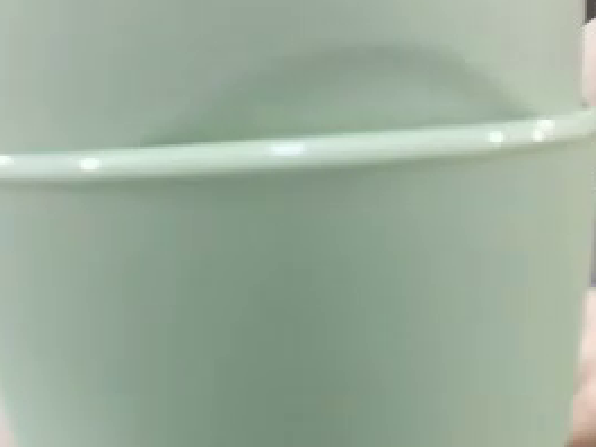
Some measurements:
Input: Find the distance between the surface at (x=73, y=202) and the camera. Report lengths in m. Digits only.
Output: 0.067
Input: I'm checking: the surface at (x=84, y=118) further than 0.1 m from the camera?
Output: No
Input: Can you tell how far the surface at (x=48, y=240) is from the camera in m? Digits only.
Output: 0.070
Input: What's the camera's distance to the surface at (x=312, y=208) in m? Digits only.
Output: 0.065
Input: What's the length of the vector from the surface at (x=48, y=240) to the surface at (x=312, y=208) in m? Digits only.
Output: 0.024
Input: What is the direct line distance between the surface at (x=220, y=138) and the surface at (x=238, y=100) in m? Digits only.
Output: 0.003
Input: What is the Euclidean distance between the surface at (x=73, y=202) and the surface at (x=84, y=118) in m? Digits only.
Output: 0.007
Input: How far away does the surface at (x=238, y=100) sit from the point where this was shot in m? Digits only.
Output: 0.065
